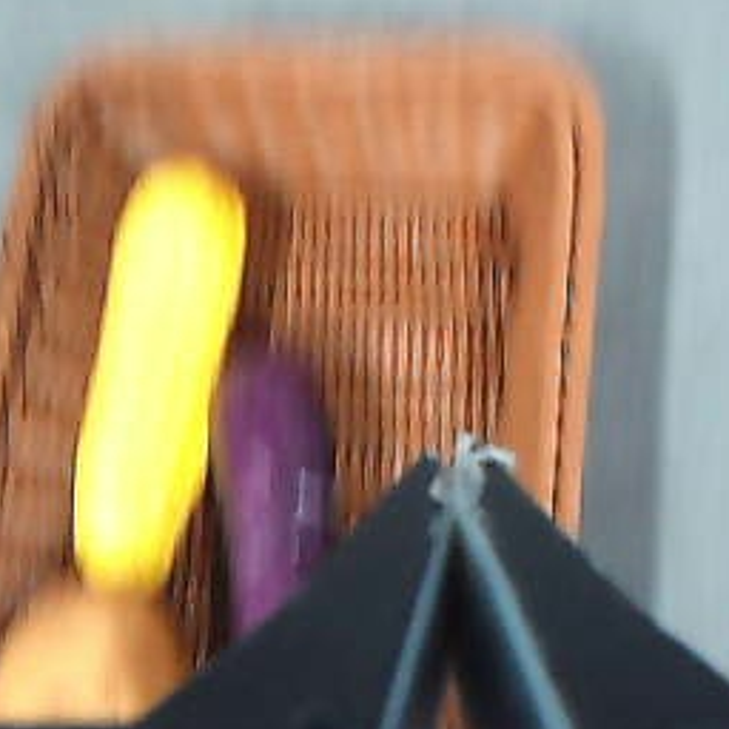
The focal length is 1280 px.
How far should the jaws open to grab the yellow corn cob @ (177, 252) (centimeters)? About 3.9 centimeters, judging by the image.
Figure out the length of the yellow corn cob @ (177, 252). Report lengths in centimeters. 13.8 centimeters end to end.
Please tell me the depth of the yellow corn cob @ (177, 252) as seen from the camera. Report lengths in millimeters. Somewhere near 417 millimeters.
